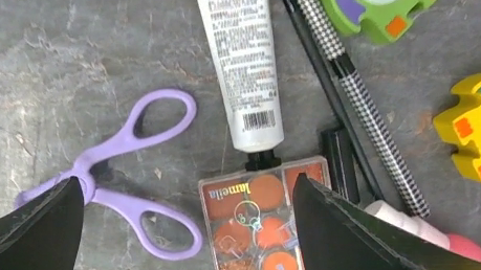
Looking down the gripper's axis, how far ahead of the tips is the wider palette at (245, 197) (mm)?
approx. 37 mm

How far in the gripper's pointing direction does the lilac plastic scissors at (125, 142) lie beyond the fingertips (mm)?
approx. 56 mm

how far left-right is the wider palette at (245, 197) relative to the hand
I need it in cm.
right: 2.8 cm

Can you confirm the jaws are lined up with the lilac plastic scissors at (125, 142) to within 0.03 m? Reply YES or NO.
NO

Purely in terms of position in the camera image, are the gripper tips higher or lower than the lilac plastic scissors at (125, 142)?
lower

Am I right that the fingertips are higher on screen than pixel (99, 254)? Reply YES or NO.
YES

